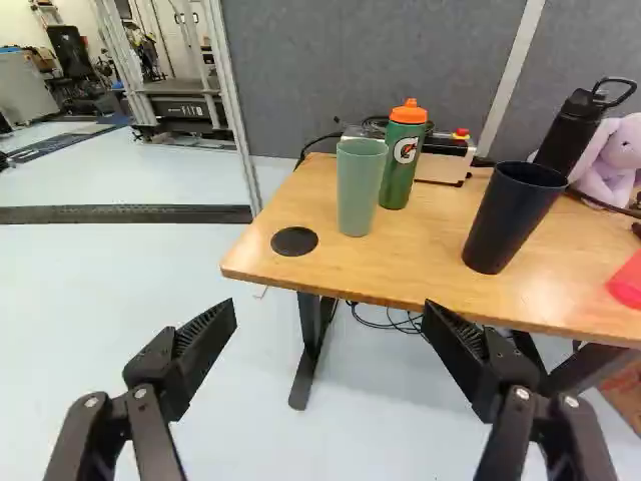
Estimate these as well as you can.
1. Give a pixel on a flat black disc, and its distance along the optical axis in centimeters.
(295, 242), 47 centimeters
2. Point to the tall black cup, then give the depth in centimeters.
(513, 214), 32 centimeters
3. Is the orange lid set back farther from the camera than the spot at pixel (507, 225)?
yes
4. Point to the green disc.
This image doesn't seem to have a green disc in it.
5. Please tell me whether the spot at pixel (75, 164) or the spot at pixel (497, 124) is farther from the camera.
the spot at pixel (75, 164)
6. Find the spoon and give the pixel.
The camera can't see the spoon from here.
